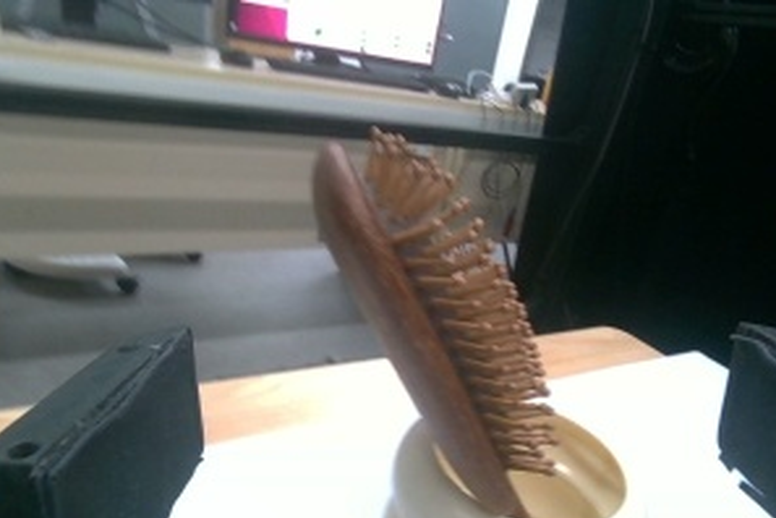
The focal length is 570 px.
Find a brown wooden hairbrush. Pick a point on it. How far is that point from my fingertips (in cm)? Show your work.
Where the fingertips would meet: pixel (446, 351), depth ≈ 11.4 cm
Brown wooden hairbrush: pixel (411, 247), depth ≈ 13.7 cm
Forward = object depth − fingertip depth = 13.7 − 11.4 = 2.3 cm
Right of the fingertips ≈ -0.6 cm
Down from the fingertips ≈ -2.4 cm
Distance = √(forward² + right² + down²) = √(2.3² + (-0.6)² + (-2.4)²) = 3.4 cm
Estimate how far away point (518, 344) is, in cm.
15.6
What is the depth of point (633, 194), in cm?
139.5
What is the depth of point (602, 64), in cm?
128.7
